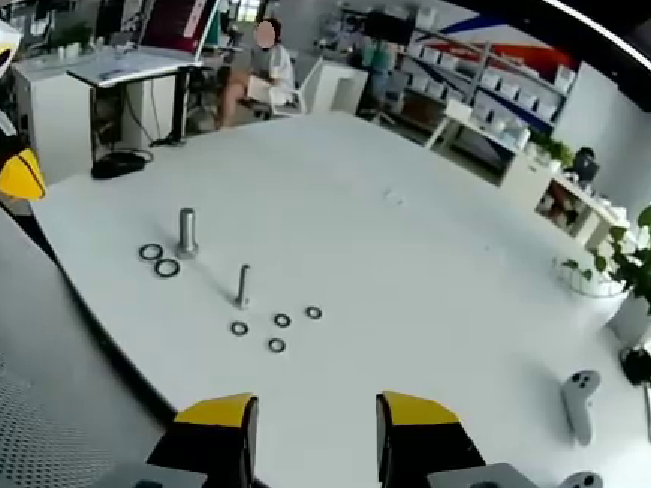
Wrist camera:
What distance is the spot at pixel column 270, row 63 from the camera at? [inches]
approximately 97.6 in
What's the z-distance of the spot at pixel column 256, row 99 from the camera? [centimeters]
approximately 267.5 cm
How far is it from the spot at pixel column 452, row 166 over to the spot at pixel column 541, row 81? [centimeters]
approximately 505.9 cm
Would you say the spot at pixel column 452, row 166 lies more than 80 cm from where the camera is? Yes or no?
yes
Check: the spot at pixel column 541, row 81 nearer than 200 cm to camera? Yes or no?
no
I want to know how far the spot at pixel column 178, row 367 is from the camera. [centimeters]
approximately 26.7 cm
